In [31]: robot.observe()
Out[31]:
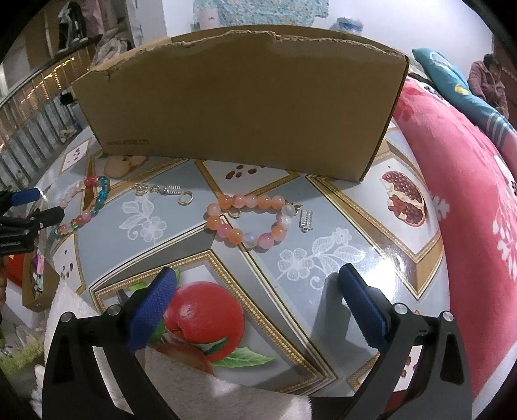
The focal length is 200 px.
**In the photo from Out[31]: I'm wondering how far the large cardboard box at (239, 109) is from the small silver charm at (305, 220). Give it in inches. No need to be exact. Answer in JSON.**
{"value_in": 4}

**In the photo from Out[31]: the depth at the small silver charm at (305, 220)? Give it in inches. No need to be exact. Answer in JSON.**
{"value_in": 5}

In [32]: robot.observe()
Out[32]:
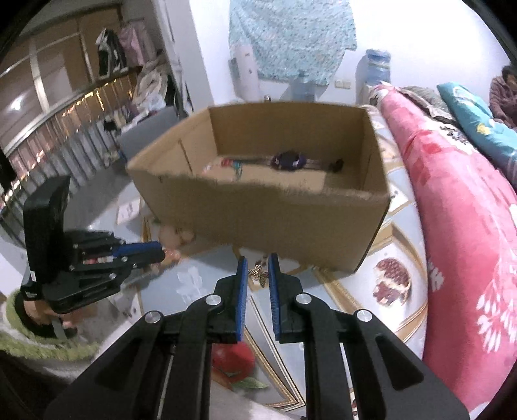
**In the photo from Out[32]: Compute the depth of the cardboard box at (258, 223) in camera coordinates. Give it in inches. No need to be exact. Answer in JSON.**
{"value_in": 7}

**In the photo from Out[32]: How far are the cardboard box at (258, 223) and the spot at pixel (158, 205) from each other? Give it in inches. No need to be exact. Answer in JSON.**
{"value_in": 6}

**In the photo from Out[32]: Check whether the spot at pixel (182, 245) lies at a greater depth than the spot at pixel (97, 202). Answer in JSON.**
{"value": false}

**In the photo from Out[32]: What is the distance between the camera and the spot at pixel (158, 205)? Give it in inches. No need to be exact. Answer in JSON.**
{"value_in": 10}

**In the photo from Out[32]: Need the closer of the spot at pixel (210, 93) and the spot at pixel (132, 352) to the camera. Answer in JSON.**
{"value": "spot at pixel (132, 352)"}

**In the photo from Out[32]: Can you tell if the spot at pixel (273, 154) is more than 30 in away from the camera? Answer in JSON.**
{"value": false}

